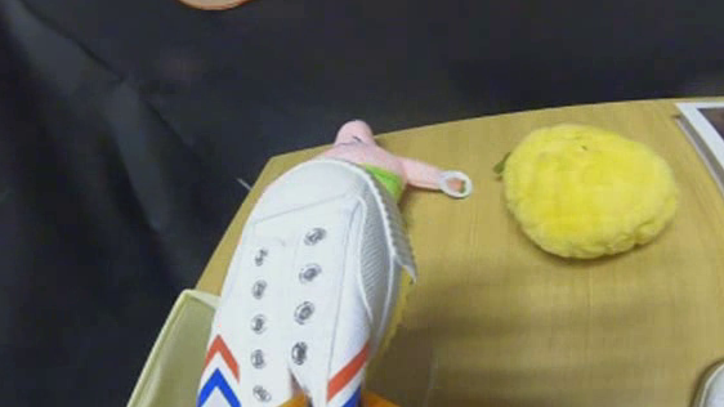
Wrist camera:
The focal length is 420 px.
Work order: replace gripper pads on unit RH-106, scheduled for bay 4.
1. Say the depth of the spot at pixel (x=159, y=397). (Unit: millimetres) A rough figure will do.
About 285 mm
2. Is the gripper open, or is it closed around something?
Closed around a white shoe
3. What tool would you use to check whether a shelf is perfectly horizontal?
A spirit level
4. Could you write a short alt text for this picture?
A white shoe with striped trim is held above a wooden table with a pink plush toy and a fuzzy yellow plush on it.
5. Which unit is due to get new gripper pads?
The unit due for new gripper pads is RH-106.
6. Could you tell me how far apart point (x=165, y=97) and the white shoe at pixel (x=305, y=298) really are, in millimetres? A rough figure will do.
About 807 mm
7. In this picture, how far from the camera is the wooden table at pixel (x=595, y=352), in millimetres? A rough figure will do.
About 291 mm
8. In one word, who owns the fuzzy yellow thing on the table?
Unknown
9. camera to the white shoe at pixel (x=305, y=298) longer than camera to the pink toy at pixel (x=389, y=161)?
No
